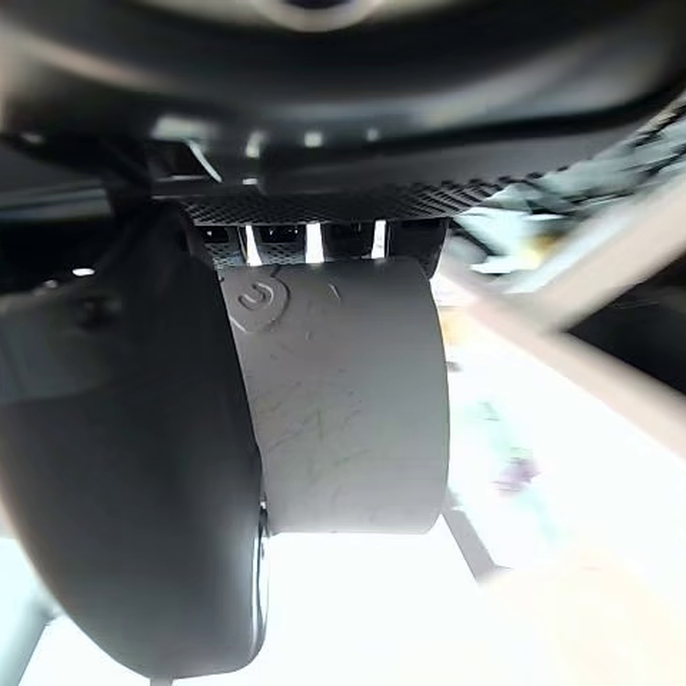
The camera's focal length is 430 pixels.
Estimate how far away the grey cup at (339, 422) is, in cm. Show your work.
True size: about 5.8 cm
Edge pixels: (329, 264), (346, 532)
Apparent size = sqrt((346 - 329)^2 + (532 - 264)^2) = 269 px
Depth = focal length * true size / apparent size = 430 * 5.8 / 269 = 9.3 cm
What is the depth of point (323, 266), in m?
0.099
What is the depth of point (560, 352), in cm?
43.4
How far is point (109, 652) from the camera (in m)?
0.066
